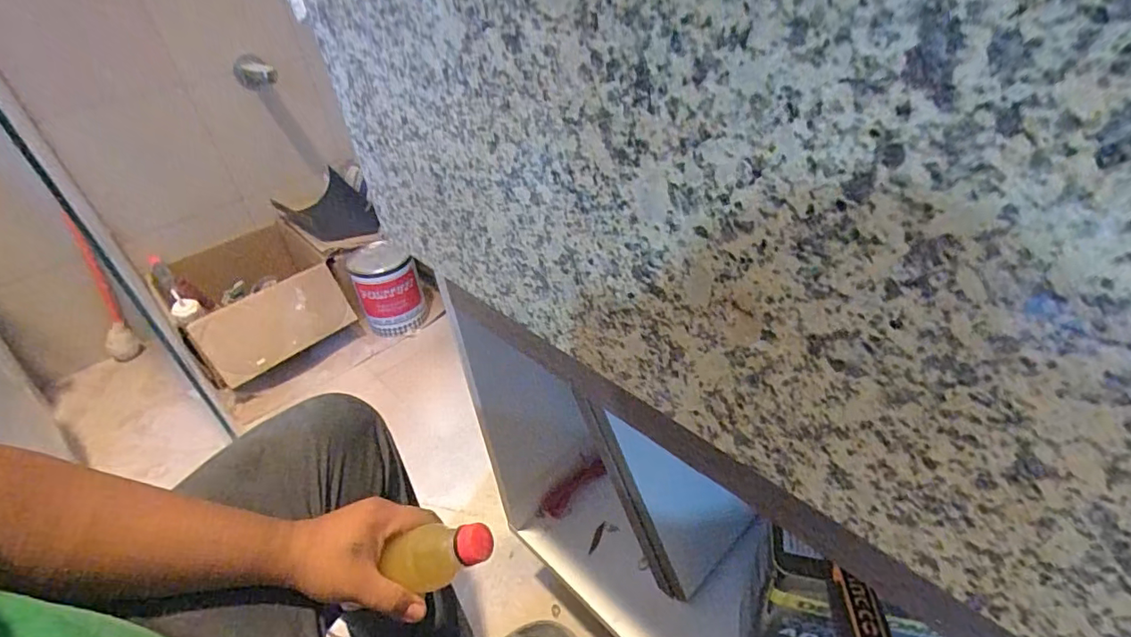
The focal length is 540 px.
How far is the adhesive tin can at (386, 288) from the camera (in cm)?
146.0
